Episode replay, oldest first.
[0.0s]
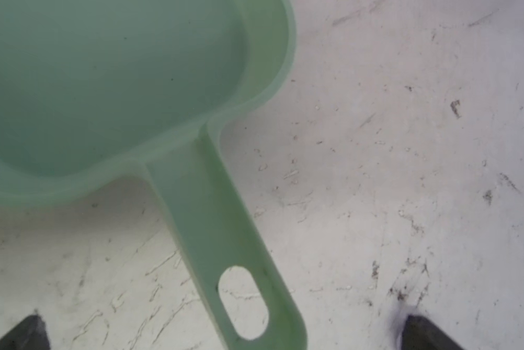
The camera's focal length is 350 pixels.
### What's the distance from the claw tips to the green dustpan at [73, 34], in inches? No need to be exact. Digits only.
5

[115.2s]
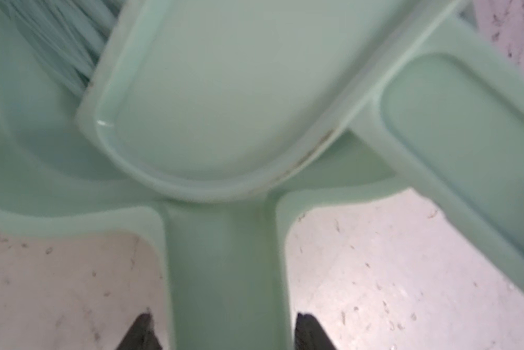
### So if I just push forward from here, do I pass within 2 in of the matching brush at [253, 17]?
No.

